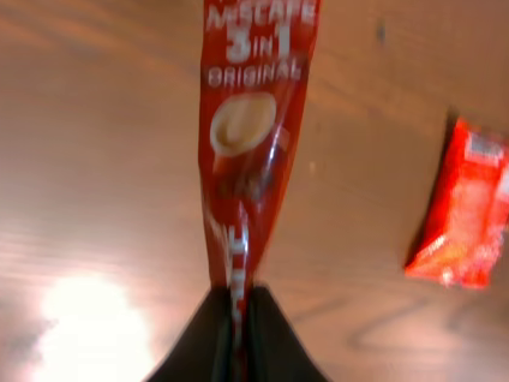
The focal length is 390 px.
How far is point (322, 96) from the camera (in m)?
0.345
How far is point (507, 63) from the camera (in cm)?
42.5
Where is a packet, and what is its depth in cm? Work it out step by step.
Location: (475, 187)
Edge pixels: (445, 284), (495, 136)
Apparent size = sqrt((495 - 445)^2 + (284 - 136)^2) = 156 px
Actual size: about 17.0 cm
Depth = focal length * actual size / apparent size = 390 * 17.0 / 156 = 42.5 cm
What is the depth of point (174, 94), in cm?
29.8
